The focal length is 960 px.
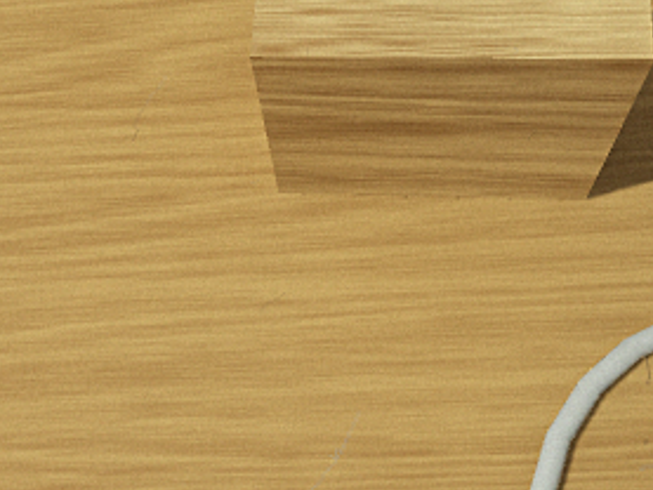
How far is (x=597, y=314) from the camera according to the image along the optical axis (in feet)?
0.647

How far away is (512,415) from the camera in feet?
0.623

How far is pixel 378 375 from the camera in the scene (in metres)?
0.194

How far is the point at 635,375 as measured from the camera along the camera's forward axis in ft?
0.630

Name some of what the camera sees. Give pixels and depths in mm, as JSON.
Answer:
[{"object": "block", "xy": [451, 36], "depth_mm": 161}]

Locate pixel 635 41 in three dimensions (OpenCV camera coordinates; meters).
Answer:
(0.050, -0.033, 0.159)

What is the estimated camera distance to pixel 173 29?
0.750 feet

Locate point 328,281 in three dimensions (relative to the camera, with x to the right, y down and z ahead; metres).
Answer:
(0.000, 0.008, 0.202)

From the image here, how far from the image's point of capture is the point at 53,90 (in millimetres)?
224

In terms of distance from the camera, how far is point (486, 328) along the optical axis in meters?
0.197

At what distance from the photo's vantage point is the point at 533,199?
8.17 inches
